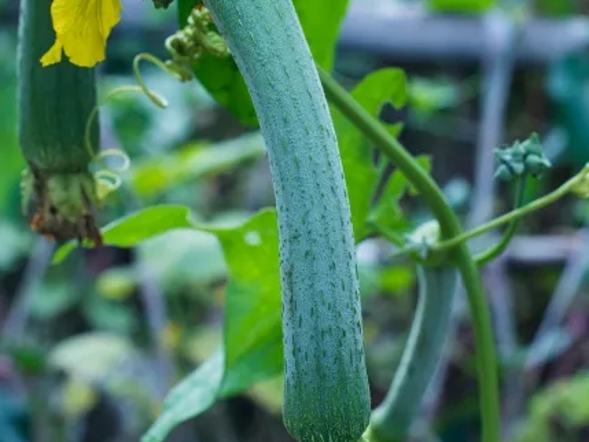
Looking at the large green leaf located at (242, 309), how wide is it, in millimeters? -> Roughly 80 mm.
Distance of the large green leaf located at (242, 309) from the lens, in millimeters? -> Roughly 800 mm.
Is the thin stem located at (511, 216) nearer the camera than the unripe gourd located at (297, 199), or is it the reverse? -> The unripe gourd.
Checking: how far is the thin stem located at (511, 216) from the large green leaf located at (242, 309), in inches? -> Roughly 6 in.
